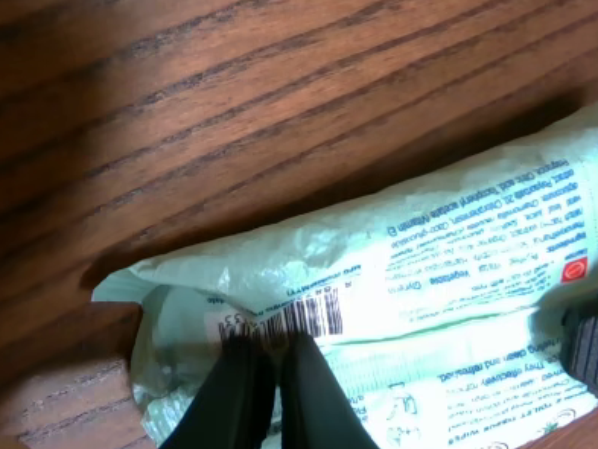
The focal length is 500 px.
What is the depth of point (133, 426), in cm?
9.9
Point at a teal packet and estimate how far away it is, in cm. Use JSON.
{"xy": [437, 264], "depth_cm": 9.1}
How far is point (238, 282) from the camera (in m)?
0.086
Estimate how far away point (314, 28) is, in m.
0.090
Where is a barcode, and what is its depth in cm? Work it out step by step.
Pixel: (311, 315)
Edge pixels: (219, 336), (340, 310)
Apparent span = √((340 - 219)² + (336 - 310)²) = 124 px
Real span ≈ 2.2 cm
Depth = focal length × real span / apparent span = 500 × 2.2 / 124 = 8.9 cm
